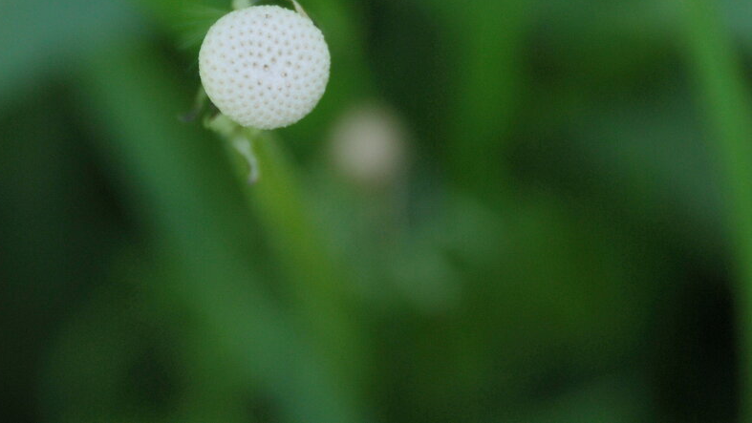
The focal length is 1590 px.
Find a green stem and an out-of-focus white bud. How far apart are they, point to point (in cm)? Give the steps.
Green stem: pixel (298, 247), depth ≈ 14.3 cm
Out-of-focus white bud: pixel (369, 145), depth ≈ 17.0 cm
Offset in the image plane ≈ 1.1 cm
Depth offset = 17.0 - 14.3 = 2.7 cm
Total distance = √(offset in the image plane² + depth offset²) = √(1.1² + 2.7²) = 2.9 cm
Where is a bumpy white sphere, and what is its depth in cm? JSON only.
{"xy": [264, 65], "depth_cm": 11.1}
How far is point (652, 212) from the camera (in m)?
0.182
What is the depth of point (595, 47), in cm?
18.9
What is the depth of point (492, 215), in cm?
18.0
